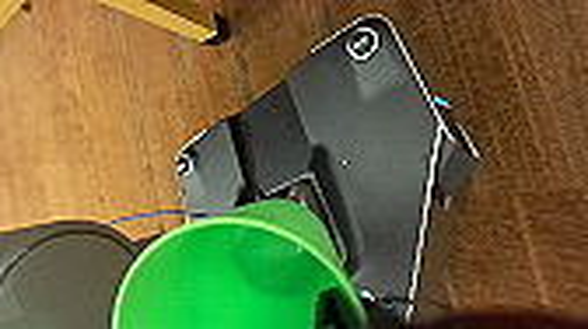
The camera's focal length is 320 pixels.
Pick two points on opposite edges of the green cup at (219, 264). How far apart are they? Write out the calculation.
Physical size: about 9.2 cm
Edge pixels: (134, 264), (341, 264)
Size in the image = 341 - 134 = 207 px
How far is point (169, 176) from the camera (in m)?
1.335
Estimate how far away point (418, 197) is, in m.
0.498
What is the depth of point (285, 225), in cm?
14.5
